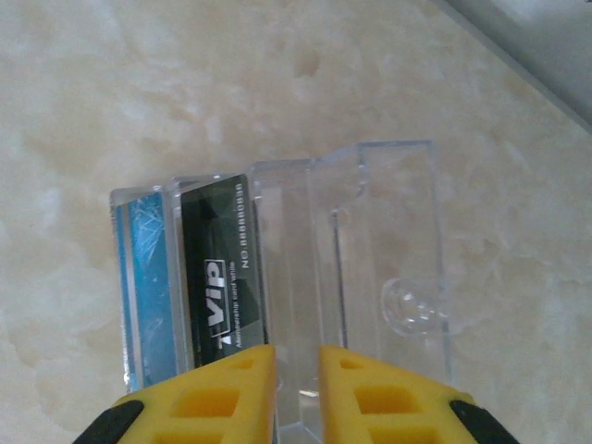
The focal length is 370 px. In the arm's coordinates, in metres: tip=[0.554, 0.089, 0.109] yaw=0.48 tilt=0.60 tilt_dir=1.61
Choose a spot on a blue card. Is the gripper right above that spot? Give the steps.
Blue card: at (149, 288)
Spot straight below the gripper: (244, 310)
Gap right in the picture ~ -0.043 m
Gap up in the picture ~ 0.015 m
Picture right, in the arm's axes = (cos(yaw), sin(yaw)) = (cos(0.48), sin(0.48)) = (0.887, 0.462)
Picture up, in the arm's axes = (-sin(yaw), cos(yaw)) = (-0.462, 0.887)
Move = gap right * picture right + gap up * picture up = -0.043 * (0.887, 0.462) + 0.015 * (-0.462, 0.887) = (-0.045, -0.007) m
Goal = tip + move = (0.554, 0.089) + (-0.045, -0.007) = (0.509, 0.082) m
Distance to move = sqrt((-0.045)**2 + (-0.007)**2) = 0.046 m
Lined up (within 0.02 m)? 0.046 >= 0.02, so no
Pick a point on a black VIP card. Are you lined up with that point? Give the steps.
Black VIP card: at (223, 278)
Spot straight below the gripper: (244, 310)
Gap right in the picture ~ -0.017 m
Gap up in the picture ~ 0.020 m
Picture right, in the arm's axes = (cos(yaw), sin(yaw)) = (cos(0.48), sin(0.48)) = (0.887, 0.462)
Picture up, in the arm's axes = (-sin(yaw), cos(yaw)) = (-0.462, 0.887)
Move = gap right * picture right + gap up * picture up = -0.017 * (0.887, 0.462) + 0.020 * (-0.462, 0.887) = (-0.024, 0.010) m
Goal = tip + move = (0.554, 0.089) + (-0.024, 0.010) = (0.530, 0.099) m
Distance to move = sqrt((-0.024)**2 + 0.010**2) = 0.026 m
Lined up (within 0.02 m)? 0.026 >= 0.02, so no
